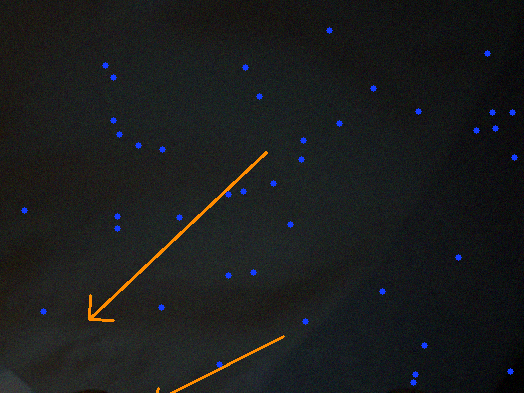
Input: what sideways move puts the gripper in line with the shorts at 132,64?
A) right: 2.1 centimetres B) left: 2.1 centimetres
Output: B
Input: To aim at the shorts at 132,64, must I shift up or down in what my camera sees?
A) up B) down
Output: A
